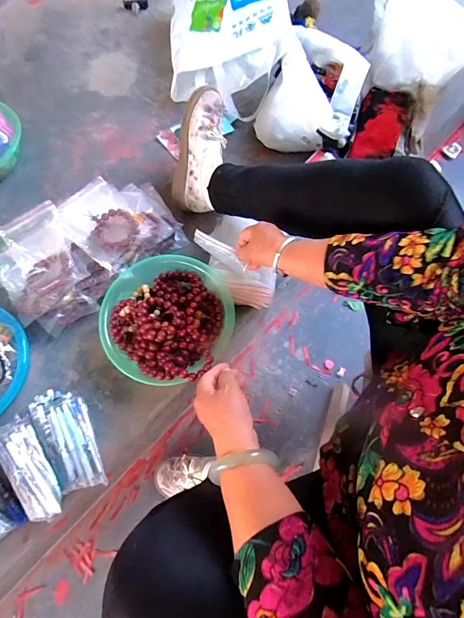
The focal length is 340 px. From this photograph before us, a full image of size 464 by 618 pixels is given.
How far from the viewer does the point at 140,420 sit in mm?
623

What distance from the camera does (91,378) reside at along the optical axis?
0.649 metres

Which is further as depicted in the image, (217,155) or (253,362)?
(253,362)

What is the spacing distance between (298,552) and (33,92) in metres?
1.132

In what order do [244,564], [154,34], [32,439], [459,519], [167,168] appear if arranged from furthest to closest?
1. [154,34]
2. [167,168]
3. [32,439]
4. [244,564]
5. [459,519]

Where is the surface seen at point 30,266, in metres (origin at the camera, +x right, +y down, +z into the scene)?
(-0.379, -0.080, 0.640)

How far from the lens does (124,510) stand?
2.418ft

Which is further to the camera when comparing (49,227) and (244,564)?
(49,227)

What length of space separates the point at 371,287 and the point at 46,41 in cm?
117.4

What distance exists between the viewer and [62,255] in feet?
2.069

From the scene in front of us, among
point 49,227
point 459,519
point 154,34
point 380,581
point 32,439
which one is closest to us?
point 459,519

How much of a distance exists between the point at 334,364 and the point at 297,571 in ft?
1.903

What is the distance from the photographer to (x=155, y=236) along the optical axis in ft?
2.202

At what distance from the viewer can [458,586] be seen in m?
0.188

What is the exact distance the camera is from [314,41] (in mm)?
729

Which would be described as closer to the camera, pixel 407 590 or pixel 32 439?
pixel 407 590

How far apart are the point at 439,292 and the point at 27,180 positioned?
2.881ft

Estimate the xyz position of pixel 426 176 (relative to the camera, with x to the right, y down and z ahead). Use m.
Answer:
(0.254, -0.173, 0.444)

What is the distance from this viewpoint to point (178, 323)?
0.587 metres

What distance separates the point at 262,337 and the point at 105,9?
1092 mm

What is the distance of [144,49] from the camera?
36.15 inches

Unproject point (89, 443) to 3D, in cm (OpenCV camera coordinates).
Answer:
(-24.4, 23.2, 58.3)

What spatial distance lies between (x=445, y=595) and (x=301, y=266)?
1.165 ft
